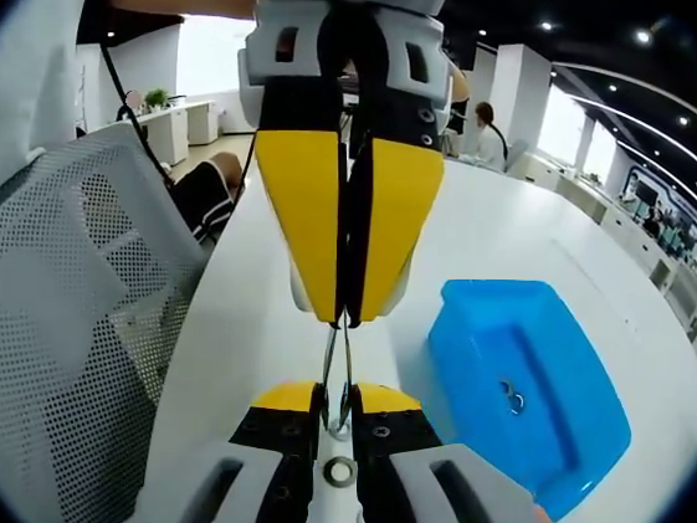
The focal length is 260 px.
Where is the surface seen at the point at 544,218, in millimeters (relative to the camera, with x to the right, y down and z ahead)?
(484, -108, 508)

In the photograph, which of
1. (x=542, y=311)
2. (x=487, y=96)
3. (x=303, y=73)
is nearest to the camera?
(x=303, y=73)

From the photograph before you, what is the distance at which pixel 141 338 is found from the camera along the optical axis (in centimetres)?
15.5

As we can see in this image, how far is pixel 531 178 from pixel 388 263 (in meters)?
3.891

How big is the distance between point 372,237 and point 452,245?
28.4 cm

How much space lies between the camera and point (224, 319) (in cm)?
17.8

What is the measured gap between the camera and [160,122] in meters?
2.241

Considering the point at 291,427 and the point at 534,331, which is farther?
the point at 534,331

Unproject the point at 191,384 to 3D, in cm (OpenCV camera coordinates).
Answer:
(-9.8, 7.8, 13.1)

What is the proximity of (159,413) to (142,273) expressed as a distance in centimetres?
12.0

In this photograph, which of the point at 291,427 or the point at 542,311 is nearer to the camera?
the point at 291,427

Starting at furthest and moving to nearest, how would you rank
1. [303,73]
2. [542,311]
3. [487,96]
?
1. [487,96]
2. [542,311]
3. [303,73]

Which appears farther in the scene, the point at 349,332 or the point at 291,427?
the point at 349,332

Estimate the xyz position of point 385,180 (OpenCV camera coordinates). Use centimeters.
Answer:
(0.9, -2.0, 6.3)

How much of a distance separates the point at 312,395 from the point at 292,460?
34 mm

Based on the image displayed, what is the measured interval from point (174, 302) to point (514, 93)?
457.0 cm

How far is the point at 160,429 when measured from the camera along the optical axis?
0.100 metres

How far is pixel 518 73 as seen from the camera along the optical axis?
8.447ft

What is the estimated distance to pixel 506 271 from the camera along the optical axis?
11.31 inches

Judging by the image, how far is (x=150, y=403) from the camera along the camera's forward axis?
13.6 cm

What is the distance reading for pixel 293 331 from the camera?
0.182 m

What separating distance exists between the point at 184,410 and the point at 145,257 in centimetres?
13.5

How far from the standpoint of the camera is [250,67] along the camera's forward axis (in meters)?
0.061
